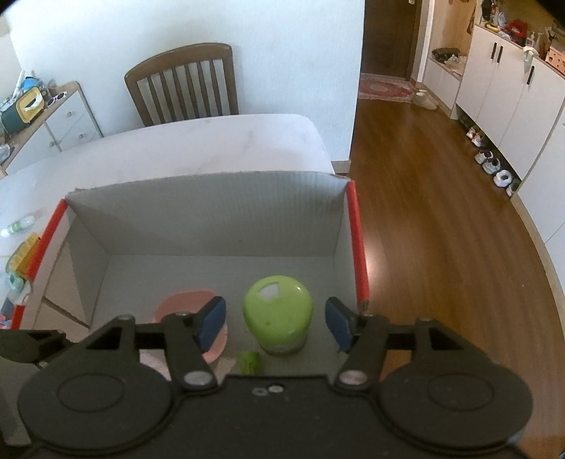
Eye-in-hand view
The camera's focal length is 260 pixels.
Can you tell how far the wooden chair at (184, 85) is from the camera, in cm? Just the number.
93.7
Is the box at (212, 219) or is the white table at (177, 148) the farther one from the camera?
white table
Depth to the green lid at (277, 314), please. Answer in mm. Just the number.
150
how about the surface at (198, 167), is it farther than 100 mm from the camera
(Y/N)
Y.
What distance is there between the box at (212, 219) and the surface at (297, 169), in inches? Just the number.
6.7
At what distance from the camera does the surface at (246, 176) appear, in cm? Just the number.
19.3
